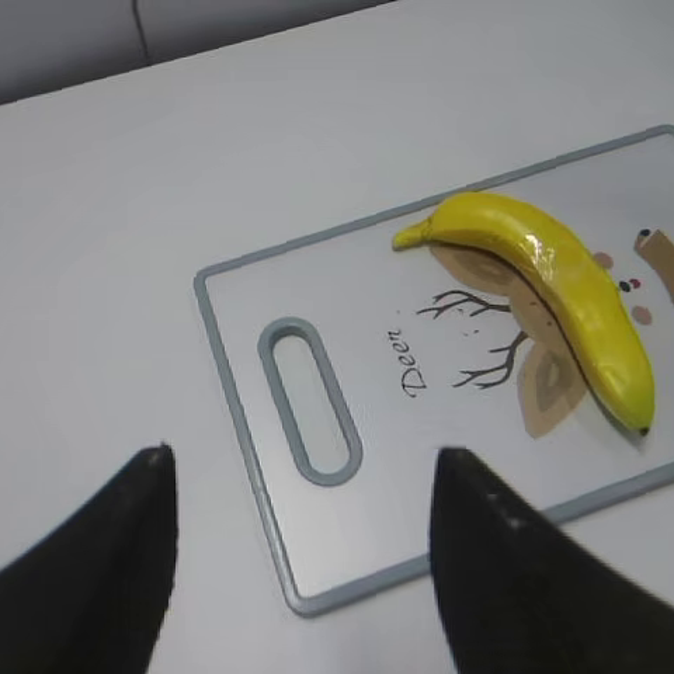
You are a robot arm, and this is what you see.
1. Splitting the photo down the middle, which half would be wrong to throw away if the banana is needed, left or right?
a) left b) right
b
2. If you cut the picture in two and binned the half with the banana, which half, left or right, did you bin?
a) left b) right
b
